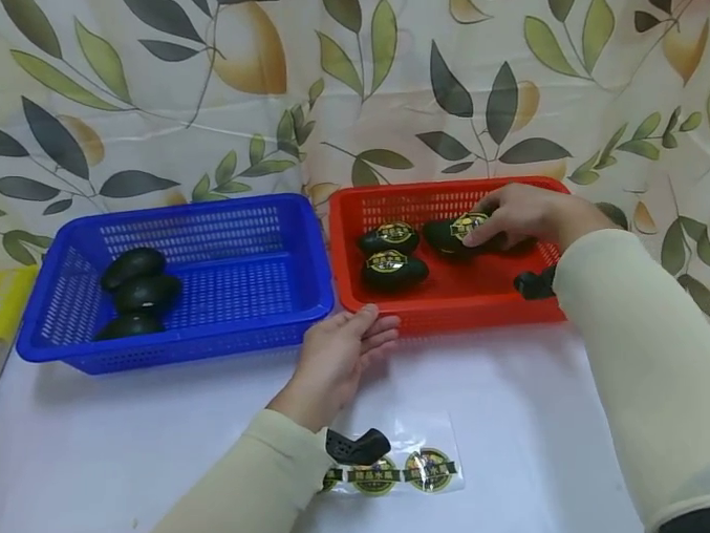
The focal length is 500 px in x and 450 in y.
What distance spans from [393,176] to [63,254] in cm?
46.3

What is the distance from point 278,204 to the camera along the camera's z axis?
0.738 meters

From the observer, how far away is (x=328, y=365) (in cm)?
47.5

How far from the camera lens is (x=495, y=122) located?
2.247 feet

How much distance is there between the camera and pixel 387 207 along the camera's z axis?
0.760 meters

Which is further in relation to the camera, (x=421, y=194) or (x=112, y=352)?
(x=421, y=194)

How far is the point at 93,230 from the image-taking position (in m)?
0.711

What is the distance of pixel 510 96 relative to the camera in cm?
65.6

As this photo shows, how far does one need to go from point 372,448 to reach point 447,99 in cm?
47.6

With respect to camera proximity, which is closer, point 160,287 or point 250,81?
point 250,81

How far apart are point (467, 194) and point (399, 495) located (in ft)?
1.547

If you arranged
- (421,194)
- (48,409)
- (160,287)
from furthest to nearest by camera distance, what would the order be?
(421,194), (160,287), (48,409)

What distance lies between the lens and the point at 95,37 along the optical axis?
52.8 cm

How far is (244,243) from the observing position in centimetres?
75.8

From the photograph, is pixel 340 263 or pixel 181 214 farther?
pixel 181 214

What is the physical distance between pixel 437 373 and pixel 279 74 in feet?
1.465

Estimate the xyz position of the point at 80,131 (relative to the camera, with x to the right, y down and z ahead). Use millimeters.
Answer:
(-332, -182, 609)

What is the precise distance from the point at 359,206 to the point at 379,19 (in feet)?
0.910

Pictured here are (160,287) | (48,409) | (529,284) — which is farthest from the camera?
(160,287)

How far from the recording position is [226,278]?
74.1cm

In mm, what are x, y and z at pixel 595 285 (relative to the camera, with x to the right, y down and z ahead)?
(201, 17, 420)

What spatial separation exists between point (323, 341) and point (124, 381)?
0.954 feet

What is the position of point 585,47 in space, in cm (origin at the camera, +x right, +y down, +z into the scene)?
(28.1, -29.5, 61.3)
